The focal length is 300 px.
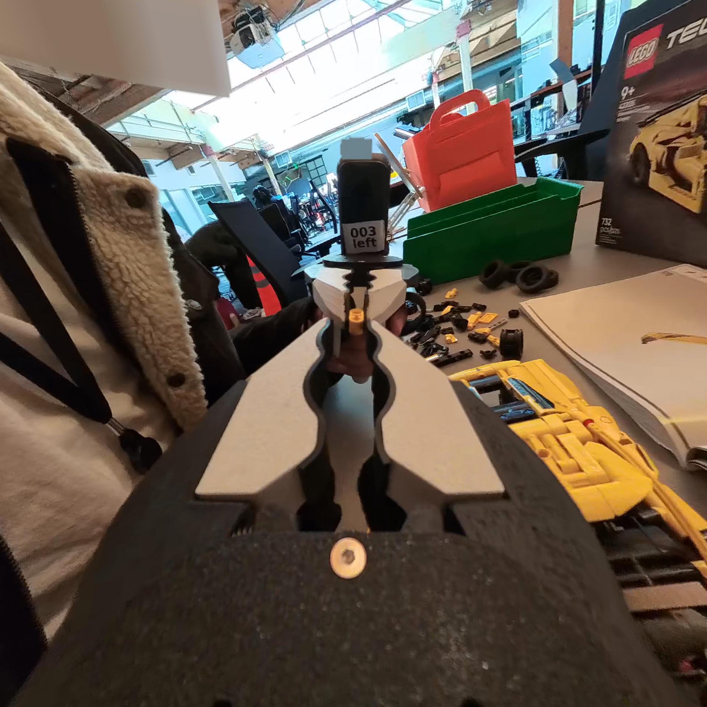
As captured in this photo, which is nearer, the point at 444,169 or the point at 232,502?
the point at 232,502

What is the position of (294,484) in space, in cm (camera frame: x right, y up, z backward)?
(-1.3, -3.0, -6.8)

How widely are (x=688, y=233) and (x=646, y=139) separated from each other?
0.132m

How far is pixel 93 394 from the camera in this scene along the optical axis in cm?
21.9

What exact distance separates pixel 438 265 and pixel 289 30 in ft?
20.155

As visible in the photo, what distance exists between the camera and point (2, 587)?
0.477ft

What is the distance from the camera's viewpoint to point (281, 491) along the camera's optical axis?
0.065 metres

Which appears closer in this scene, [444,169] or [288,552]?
[288,552]

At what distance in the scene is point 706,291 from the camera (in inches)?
12.39

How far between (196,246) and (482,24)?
21.032ft

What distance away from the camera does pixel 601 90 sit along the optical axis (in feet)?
3.604

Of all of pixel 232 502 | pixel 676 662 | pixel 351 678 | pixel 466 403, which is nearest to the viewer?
pixel 351 678

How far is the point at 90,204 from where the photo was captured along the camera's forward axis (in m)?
0.216

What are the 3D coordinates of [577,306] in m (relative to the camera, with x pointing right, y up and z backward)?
(0.276, 0.058, -0.365)

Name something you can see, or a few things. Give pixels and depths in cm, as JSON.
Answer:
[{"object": "red bag", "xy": [459, 172], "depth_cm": 94.1}, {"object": "part-built yellow car", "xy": [566, 440], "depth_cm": 16.4}, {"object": "green bin", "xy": [489, 237], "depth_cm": 51.1}, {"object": "open instruction booklet", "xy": [631, 344], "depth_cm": 28.8}]

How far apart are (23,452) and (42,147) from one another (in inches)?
7.74

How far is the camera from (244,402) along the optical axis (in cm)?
8.7

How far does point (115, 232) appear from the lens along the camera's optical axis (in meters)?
0.227
